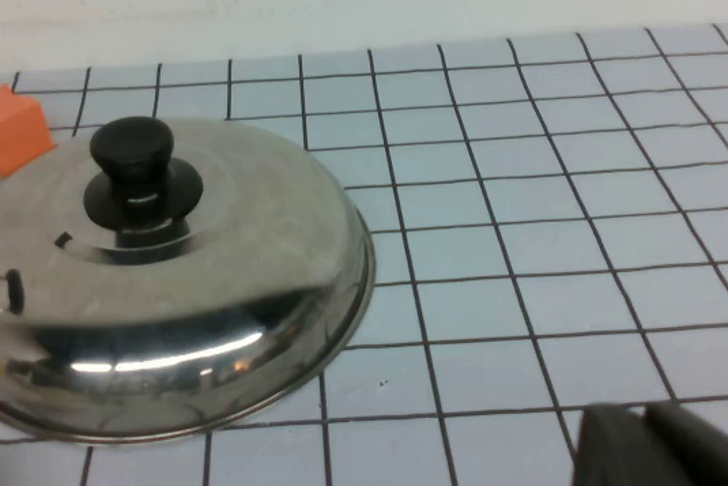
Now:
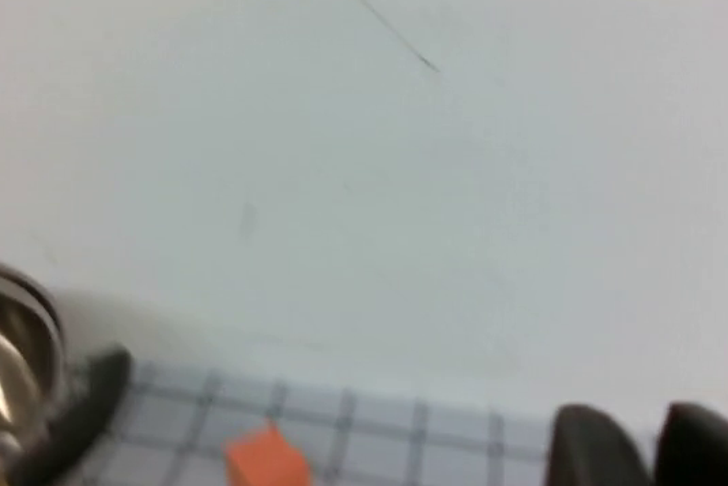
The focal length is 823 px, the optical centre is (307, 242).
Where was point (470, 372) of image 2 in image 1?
[195, 19]
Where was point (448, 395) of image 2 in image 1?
[181, 49]
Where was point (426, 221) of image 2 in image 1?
out of view
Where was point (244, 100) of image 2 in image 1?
out of view
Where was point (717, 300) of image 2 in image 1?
out of view
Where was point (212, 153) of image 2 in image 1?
out of view
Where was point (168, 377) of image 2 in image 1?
out of view
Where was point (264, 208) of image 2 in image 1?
out of view
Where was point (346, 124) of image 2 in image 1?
out of view
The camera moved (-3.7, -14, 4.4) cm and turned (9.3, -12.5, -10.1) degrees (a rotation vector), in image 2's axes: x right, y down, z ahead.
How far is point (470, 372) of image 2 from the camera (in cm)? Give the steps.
Same point in image 1: (195, 19)
Lens distortion: small
With the camera's turn undone = (195, 19) rotated by (-9.3, 12.5, 10.1) degrees = (404, 158)
Disparity in y = 158 - 372 = -214 px
Pixels from centre = 158 - 242 = -84 px
Depth = (focal length · move down - pixels from centre · move ahead) / disparity = (823 · (-14) - (-84) · 4.4) / (-214) = (-11522 - (-369.6)) / (-214) = -11152.4 / (-214) = 52.1 cm
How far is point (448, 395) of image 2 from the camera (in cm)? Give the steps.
Same point in image 1: (181, 49)
Lens distortion: small
With the camera's turn undone = (181, 49) rotated by (-9.3, 12.5, 10.1) degrees = (385, 184)
Disparity in y = 184 - 395 = -211 px
Pixels from centre = 184 - 242 = -58 px
Depth = (focal length · move down - pixels from centre · move ahead) / disparity = (823 · (-14) - (-58) · 4.4) / (-211) = (-11522 - (-255.2)) / (-211) = -11266.8 / (-211) = 53.4 cm
